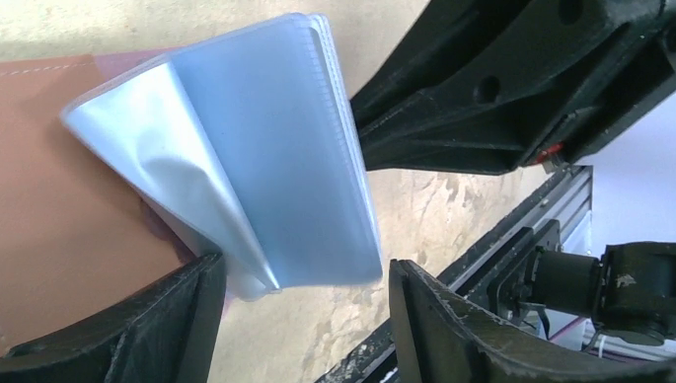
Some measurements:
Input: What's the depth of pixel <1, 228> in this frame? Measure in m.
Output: Close to 0.107 m.
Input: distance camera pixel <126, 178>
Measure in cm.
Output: I'd estimate 12.5 cm.
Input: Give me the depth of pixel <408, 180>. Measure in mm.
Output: About 286 mm from the camera.
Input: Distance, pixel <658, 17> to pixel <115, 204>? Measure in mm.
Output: I get 155 mm.
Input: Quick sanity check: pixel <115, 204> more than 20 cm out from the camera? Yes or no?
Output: no
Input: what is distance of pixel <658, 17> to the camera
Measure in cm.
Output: 10.1 cm or so.
